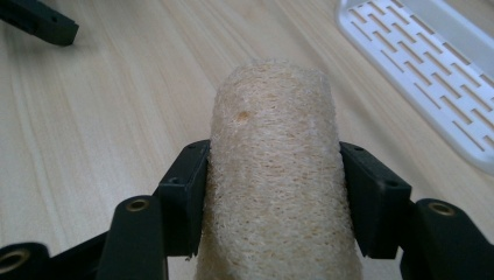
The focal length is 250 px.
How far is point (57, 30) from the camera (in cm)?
15.6
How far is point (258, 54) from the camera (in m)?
0.173
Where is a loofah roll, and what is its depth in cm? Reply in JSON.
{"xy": [279, 236], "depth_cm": 5.4}
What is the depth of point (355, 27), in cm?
18.3
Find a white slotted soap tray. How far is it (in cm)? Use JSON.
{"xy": [425, 47], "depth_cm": 17.6}
